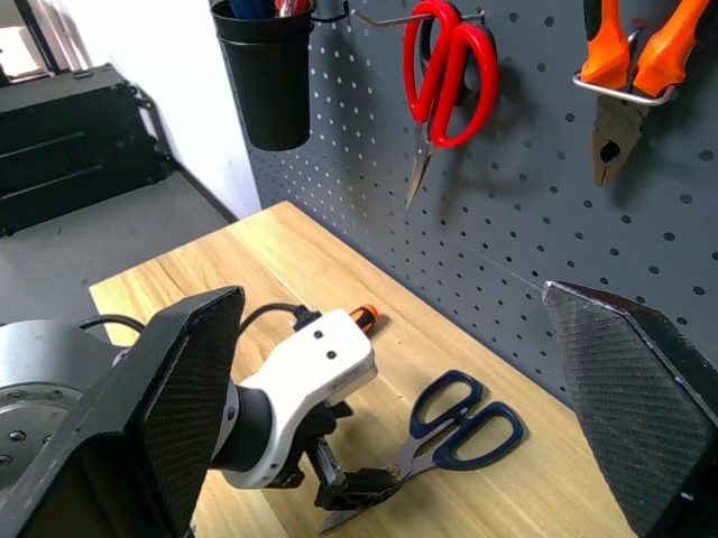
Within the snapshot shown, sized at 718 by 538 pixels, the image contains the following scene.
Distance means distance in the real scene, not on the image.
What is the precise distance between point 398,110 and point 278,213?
32.2 centimetres

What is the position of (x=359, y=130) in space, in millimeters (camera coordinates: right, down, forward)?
(8, -143, 459)

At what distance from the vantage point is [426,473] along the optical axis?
0.347 m

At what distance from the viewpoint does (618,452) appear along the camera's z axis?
0.251 ft

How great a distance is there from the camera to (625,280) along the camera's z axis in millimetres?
288

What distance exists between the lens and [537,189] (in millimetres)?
311

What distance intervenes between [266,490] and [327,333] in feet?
0.519

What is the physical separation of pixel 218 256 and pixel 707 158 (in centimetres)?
52.5

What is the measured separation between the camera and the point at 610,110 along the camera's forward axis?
21.8 centimetres

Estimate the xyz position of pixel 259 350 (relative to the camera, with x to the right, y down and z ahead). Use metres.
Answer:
(-0.094, 0.084, 0.450)

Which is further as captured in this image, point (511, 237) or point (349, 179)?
point (349, 179)

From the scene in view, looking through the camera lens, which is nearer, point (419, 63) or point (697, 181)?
point (697, 181)

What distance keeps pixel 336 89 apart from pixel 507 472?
1.262ft

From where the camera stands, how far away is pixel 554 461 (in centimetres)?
34.1

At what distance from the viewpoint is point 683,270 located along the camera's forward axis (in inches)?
10.00

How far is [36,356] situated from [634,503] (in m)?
0.216

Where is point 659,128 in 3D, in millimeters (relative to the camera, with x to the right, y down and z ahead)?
(158, -72, 225)

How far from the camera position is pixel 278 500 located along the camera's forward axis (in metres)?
0.342

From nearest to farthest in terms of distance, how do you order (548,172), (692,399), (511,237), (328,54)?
(692,399)
(548,172)
(511,237)
(328,54)

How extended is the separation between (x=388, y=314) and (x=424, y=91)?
25.0 cm

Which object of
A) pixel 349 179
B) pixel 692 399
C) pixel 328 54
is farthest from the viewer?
pixel 349 179

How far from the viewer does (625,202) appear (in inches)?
10.30

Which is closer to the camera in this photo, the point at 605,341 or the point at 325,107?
the point at 605,341
